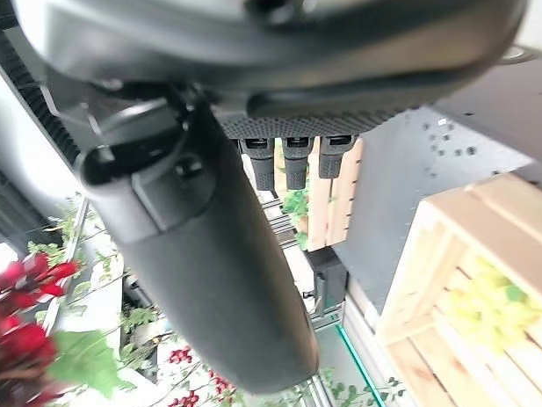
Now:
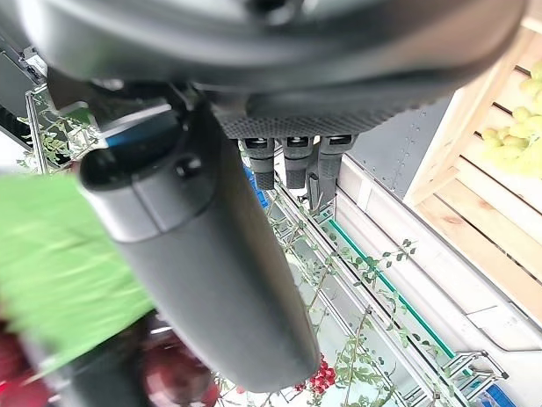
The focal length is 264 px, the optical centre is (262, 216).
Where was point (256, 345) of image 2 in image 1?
moved
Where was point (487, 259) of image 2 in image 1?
out of view
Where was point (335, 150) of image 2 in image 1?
on the gripper
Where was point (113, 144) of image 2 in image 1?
on the gripper
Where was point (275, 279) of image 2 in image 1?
on the gripper
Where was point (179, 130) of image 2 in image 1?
on the gripper
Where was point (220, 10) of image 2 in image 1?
on the gripper
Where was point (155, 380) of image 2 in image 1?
out of view
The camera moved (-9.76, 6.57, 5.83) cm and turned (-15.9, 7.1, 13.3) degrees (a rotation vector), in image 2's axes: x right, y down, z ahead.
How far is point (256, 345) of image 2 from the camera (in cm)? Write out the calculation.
Match in image 1: it moved, so can't triangulate
Depth by eye ≈ 6.1 cm
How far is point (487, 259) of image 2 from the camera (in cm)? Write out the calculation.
Match in image 1: out of view, so can't triangulate
Depth by eye ≈ 47.9 cm
